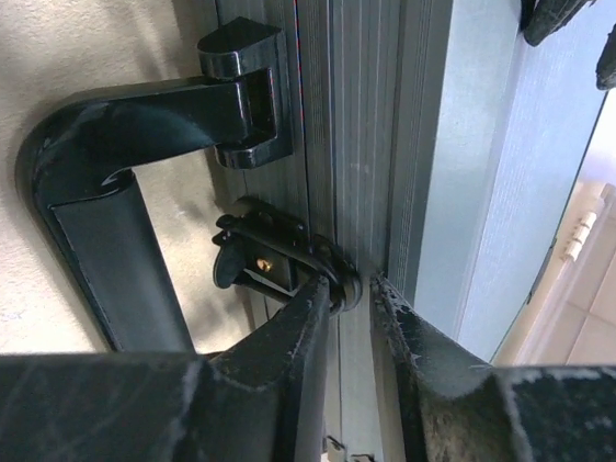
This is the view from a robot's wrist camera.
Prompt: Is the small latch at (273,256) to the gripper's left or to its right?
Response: left

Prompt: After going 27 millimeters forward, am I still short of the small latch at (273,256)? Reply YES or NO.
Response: NO

